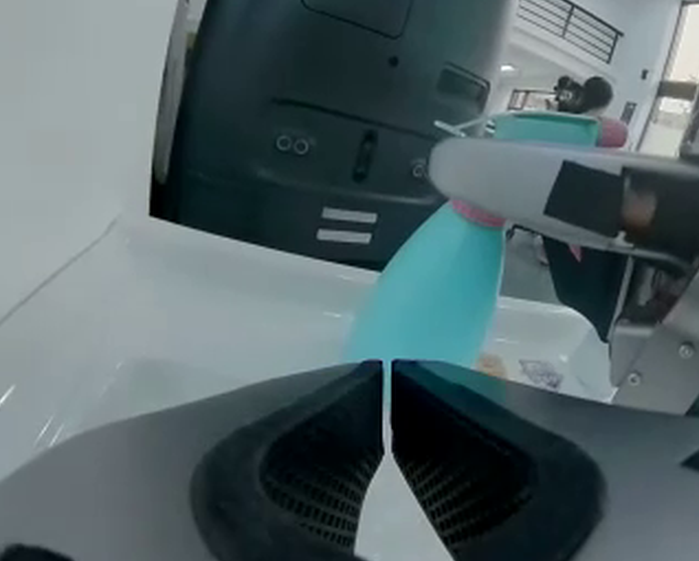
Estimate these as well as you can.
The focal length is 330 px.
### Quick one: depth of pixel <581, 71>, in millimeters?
Roughly 4269 mm.

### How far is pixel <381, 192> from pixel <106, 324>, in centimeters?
Best guess: 43.4 cm.

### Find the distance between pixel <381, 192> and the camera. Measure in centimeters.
Estimated at 52.9 cm.

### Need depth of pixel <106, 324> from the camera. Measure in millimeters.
Somewhere near 183 mm.

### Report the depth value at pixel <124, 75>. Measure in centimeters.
It's about 18.5 cm away.

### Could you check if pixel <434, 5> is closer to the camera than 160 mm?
no

